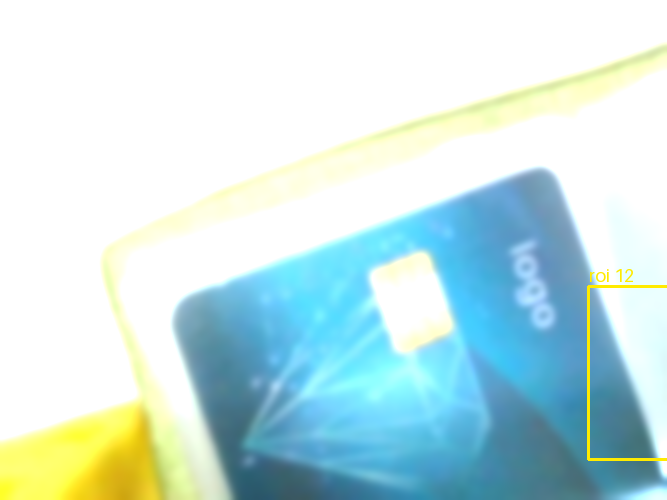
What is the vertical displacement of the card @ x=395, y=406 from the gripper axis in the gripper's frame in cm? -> Up 1.1 cm.
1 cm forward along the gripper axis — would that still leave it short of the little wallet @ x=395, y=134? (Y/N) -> Y.
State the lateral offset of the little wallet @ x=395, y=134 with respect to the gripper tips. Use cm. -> Left 0.7 cm.
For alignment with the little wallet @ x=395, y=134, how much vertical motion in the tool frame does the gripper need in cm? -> Up 3.5 cm.
